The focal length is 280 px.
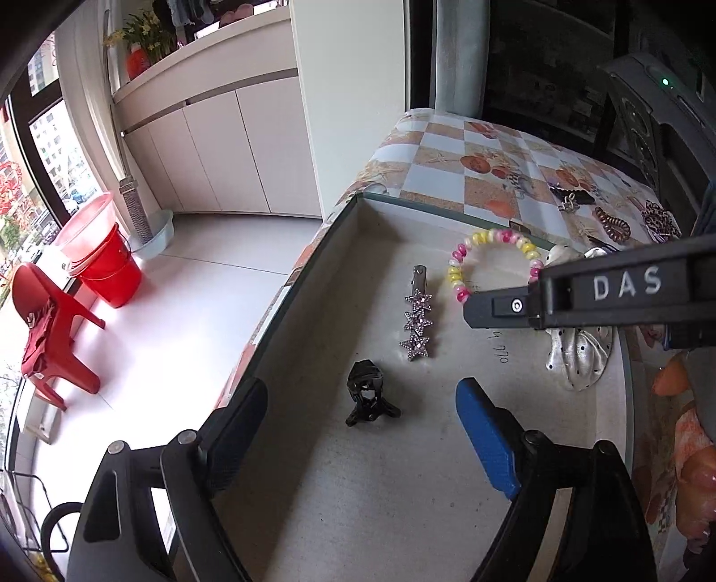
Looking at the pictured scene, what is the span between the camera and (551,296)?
7.8 centimetres

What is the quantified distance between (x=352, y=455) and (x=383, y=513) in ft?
0.114

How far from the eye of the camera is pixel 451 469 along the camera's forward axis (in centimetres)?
11.7

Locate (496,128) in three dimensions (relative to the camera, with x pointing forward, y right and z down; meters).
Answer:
(0.424, 0.274, -0.360)

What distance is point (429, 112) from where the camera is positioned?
1.480 feet

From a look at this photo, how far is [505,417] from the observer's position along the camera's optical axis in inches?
3.09

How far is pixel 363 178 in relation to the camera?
0.288 metres

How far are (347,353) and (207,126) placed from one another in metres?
1.091

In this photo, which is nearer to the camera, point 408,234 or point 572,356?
point 572,356

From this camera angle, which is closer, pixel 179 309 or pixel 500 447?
pixel 500 447

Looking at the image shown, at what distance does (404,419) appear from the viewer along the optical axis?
0.438ft

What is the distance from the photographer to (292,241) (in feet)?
3.514

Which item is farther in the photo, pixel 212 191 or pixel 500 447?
pixel 212 191

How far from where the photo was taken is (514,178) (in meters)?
0.292

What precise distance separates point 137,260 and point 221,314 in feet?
2.604

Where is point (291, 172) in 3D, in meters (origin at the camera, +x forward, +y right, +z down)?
(0.887, -0.251, -0.480)

